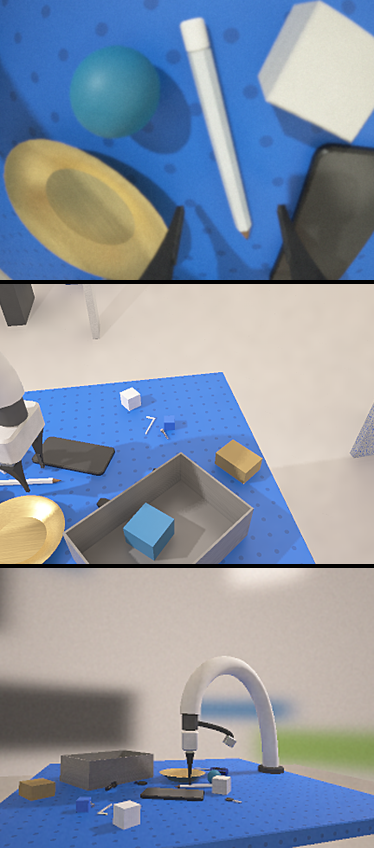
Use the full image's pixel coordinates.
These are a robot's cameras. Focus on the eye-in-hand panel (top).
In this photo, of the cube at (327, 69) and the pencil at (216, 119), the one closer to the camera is the cube.
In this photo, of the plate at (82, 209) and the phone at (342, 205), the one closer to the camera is the phone.
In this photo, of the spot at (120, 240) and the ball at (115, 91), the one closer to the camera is the ball at (115, 91).
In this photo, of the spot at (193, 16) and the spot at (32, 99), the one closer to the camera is the spot at (193, 16).
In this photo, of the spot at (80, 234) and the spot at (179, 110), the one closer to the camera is the spot at (179, 110).
